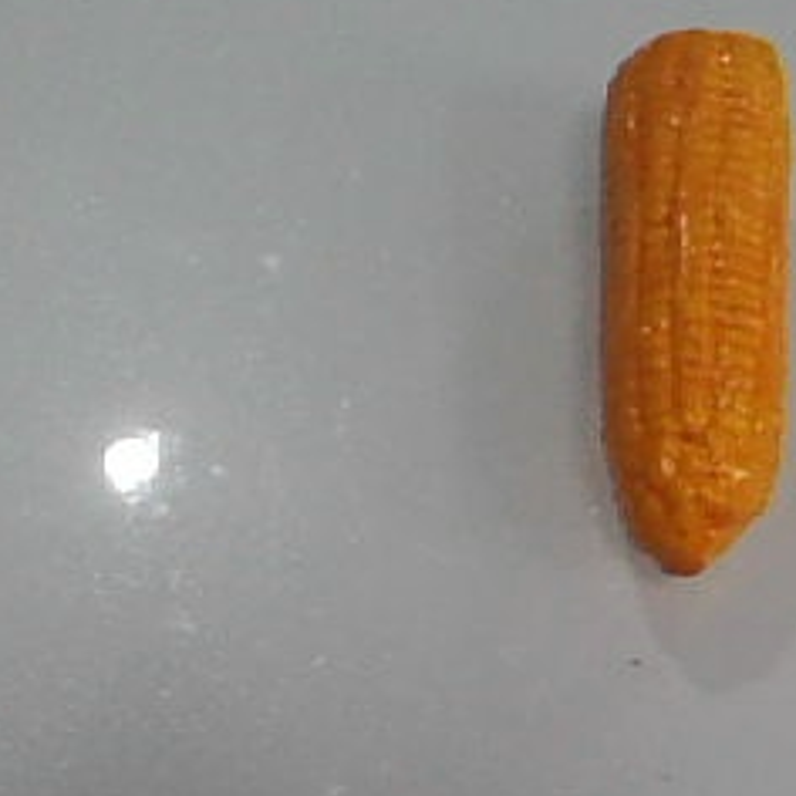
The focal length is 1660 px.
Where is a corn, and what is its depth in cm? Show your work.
Position in the image: (696, 123)
Edge pixels: (605, 301), (784, 301)
Span in pixels = 784 - 605 = 179 px
Actual span ≈ 3.8 cm
Distance = focal length × actual span / span in pixels = 1660 × 3.8 / 179 = 35.2 cm
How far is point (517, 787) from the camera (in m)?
0.338
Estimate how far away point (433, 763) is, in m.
0.340
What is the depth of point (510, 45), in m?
0.440
